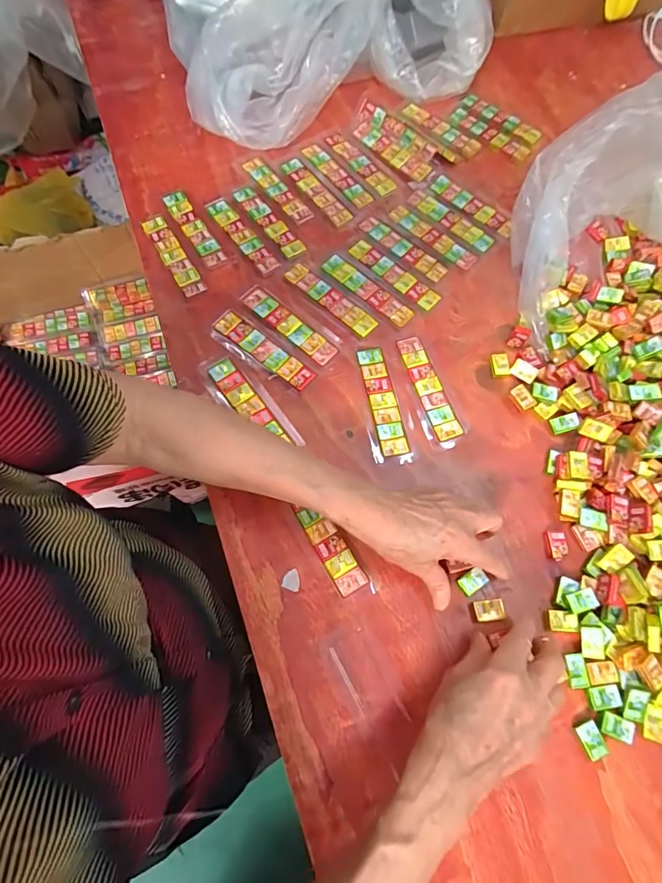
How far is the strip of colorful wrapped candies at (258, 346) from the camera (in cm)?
45.7
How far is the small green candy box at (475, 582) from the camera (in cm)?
38.7
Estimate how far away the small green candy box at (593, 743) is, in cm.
34.9
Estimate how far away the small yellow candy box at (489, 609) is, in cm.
38.1
